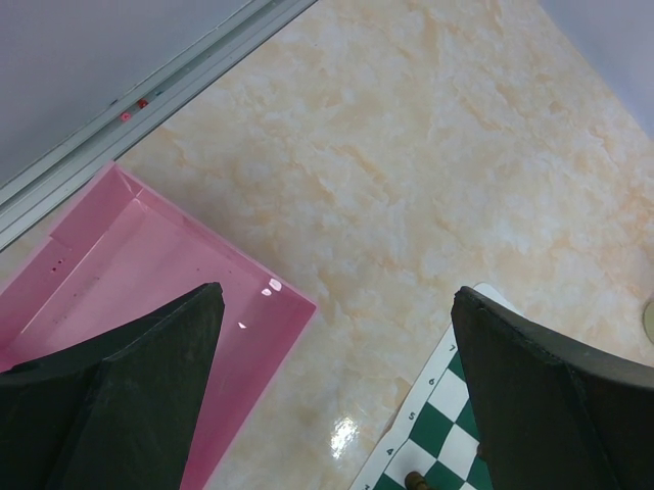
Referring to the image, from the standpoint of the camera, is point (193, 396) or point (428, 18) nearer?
point (193, 396)

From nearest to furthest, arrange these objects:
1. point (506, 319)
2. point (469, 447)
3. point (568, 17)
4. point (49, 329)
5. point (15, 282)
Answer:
1. point (506, 319)
2. point (15, 282)
3. point (49, 329)
4. point (469, 447)
5. point (568, 17)

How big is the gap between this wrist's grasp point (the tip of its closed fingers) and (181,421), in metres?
0.065

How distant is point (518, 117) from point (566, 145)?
0.072 metres

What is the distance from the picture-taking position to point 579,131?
1.559 feet

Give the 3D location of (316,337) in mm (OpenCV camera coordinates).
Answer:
(-14, 80, 349)

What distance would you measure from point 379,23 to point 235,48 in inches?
5.97

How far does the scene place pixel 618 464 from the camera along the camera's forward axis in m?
0.063

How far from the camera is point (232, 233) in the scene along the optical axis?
34.0cm

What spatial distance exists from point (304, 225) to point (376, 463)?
221 mm

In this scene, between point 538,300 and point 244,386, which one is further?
point 538,300

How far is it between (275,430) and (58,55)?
0.321 m

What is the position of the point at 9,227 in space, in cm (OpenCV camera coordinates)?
(-24.6, -1.4, 30.1)

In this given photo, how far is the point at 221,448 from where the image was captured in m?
0.264

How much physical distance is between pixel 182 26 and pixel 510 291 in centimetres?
40.3

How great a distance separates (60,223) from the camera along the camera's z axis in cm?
23.6

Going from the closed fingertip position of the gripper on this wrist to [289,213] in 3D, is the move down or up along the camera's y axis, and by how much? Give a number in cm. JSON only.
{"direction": "up", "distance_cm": 4.7}

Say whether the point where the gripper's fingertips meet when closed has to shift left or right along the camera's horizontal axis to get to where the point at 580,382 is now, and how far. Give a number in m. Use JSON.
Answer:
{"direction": "right", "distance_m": 0.043}

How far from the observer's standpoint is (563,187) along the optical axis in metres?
0.456

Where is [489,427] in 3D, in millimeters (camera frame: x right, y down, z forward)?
(44, 51, 112)

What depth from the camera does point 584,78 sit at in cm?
48.9

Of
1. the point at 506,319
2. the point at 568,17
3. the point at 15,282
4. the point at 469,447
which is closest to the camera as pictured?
the point at 506,319

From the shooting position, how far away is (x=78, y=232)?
26.5 centimetres

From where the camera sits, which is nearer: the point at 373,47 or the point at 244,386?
the point at 244,386

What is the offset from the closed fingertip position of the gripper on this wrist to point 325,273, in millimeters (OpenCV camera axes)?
(-7, 5, 210)

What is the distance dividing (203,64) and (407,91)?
0.200 m

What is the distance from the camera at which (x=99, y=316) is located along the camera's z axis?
298 mm
